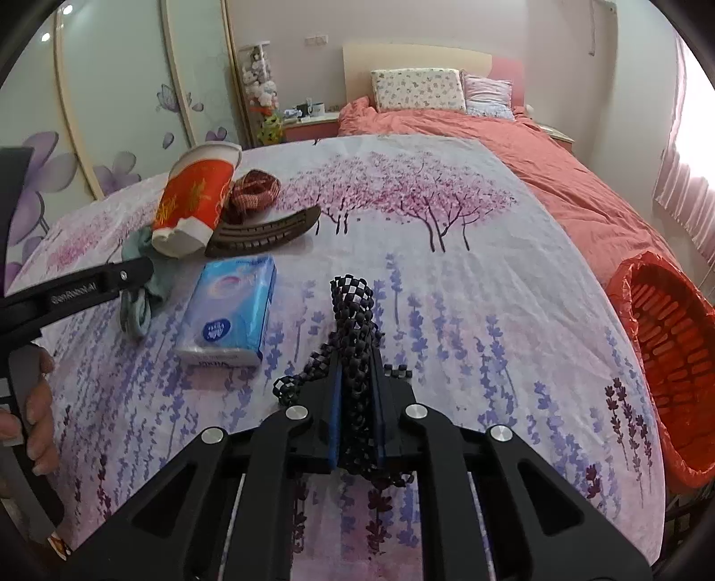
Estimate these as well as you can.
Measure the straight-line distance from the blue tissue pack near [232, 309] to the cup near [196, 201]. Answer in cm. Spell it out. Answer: nine centimetres
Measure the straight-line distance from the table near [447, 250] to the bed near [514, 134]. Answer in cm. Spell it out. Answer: one hundred seventy-one centimetres
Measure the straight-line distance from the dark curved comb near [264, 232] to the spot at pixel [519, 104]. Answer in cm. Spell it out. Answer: two hundred fifty-two centimetres
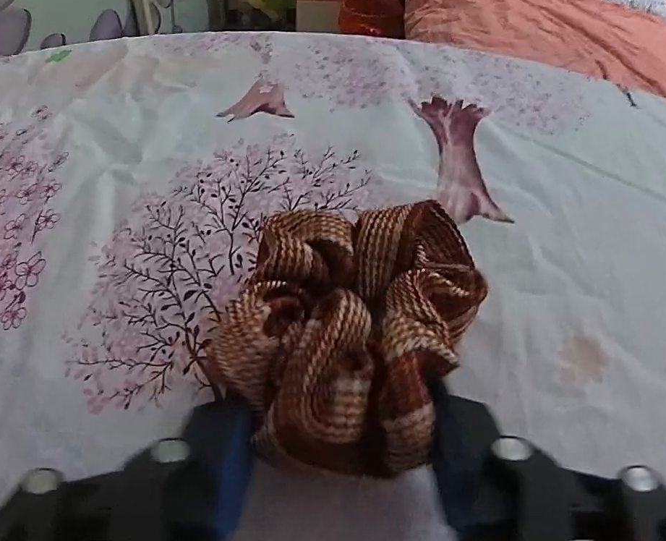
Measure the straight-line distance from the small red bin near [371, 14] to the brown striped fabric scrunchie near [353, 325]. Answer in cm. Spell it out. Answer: one hundred seventy-five centimetres
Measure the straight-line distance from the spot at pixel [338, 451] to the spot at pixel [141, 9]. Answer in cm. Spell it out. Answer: one hundred fifty-five centimetres
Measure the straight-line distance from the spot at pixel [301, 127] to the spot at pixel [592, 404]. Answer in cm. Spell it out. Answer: seventeen centimetres
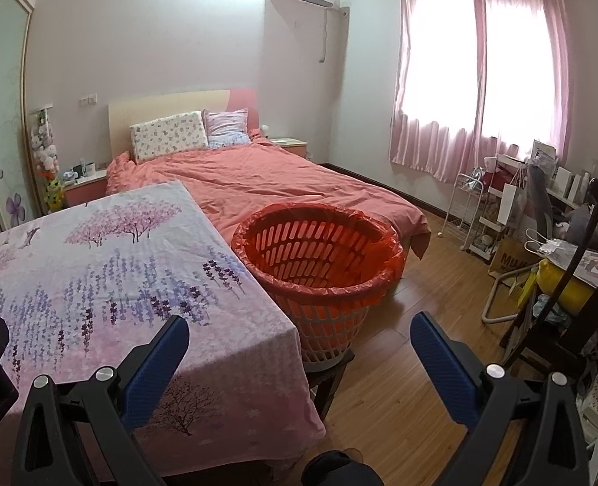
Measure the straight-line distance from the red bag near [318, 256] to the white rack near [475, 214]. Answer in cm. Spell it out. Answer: one hundred seventy-eight centimetres
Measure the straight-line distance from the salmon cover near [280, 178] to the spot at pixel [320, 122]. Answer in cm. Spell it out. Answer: two hundred centimetres
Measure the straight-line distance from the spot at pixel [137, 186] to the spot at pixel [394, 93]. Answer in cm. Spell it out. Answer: two hundred fifty-five centimetres
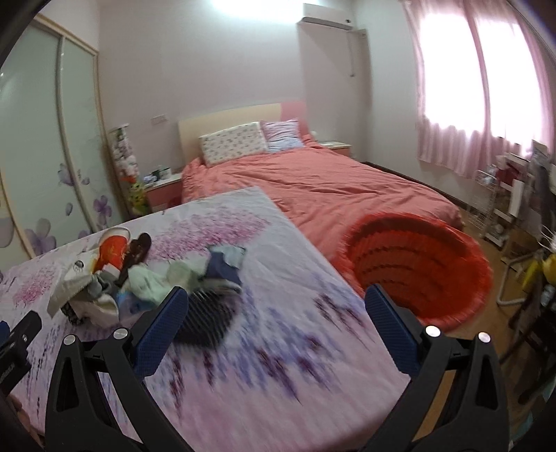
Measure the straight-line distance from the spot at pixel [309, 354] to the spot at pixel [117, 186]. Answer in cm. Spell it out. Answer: two hundred sixty-two centimetres
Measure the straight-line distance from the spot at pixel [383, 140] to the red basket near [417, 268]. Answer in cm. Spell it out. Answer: two hundred eighty-eight centimetres
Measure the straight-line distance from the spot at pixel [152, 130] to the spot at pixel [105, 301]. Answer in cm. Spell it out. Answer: two hundred thirty-three centimetres
